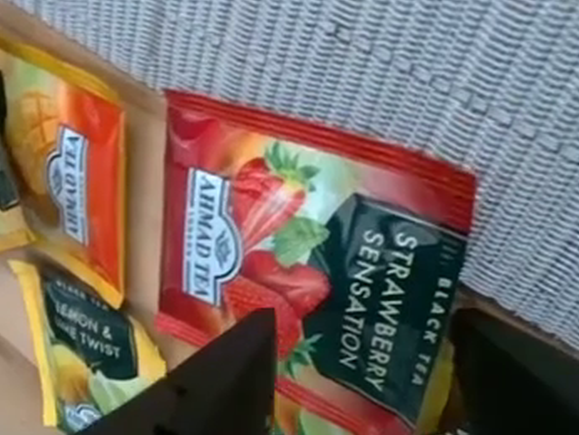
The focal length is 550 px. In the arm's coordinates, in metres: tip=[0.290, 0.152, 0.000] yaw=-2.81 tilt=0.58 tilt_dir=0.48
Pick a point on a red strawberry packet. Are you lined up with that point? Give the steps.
Red strawberry packet: at (315, 291)
Going straight down, the gripper lands at: (382, 323)
Offset right in the image ~ -0.016 m
Offset up in the image ~ 0.002 m
Image right, in the arm's axes = (cos(yaw), sin(yaw)) = (cos(-2.81), sin(-2.81)) = (-0.946, -0.326)
Image up, in the arm's axes = (-sin(yaw), cos(yaw)) = (0.326, -0.946)
Move = offset right * image right + offset up * image up = -0.016 * (-0.946, -0.326) + 0.002 * (0.326, -0.946) = (0.016, 0.003) m
Target = tip + move = (0.290, 0.152) + (0.016, 0.003) = (0.306, 0.155) m
Distance to move = sqrt(0.016**2 + 0.003**2) = 0.016 m
Lined up (within 0.02 m)? 0.016 < 0.02, so yes
